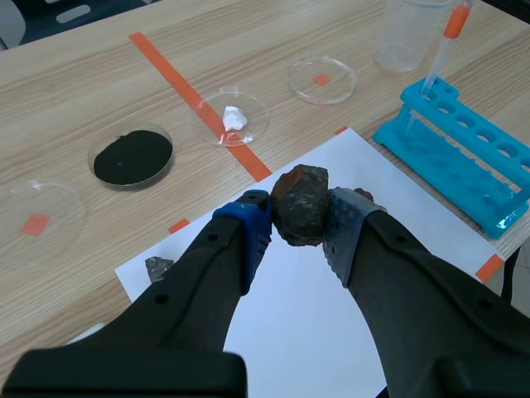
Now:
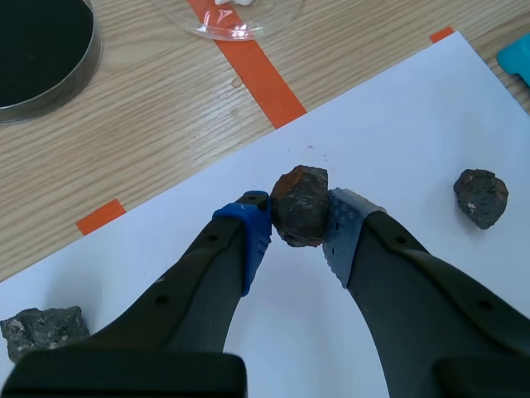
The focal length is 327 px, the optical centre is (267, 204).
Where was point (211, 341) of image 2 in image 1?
on the gripper
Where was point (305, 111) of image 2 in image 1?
[271, 173]
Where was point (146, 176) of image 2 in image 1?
[198, 207]
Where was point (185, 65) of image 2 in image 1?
[213, 159]
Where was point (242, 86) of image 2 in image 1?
[240, 165]
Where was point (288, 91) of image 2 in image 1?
[263, 165]
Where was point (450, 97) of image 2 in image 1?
[347, 158]
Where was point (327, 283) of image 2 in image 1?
[287, 247]
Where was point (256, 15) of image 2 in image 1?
[245, 133]
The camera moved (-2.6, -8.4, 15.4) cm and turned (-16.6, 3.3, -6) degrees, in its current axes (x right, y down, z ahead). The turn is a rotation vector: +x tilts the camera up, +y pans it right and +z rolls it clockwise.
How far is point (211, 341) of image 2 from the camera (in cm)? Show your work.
In image 1: it moves with the camera, so can't triangulate
Depth ~ 9.5 cm
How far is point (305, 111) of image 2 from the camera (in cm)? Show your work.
In image 1: (271, 173)
Lens distortion: small
With the camera's turn undone = (271, 173) rotated by (16.6, -3.3, 6) degrees = (260, 72)
Parallax in x = 260 - 305 = -45 px
Pixels from centre = 260 - 267 = -7 px
Depth = (focal length * move right - pixels from centre * move ahead) / parallax = (327 * (-2.6) - (-7) * 15.4) / (-45) = (-850.2 - (-107.8)) / (-45) = -742.4 / (-45) = 16.5 cm
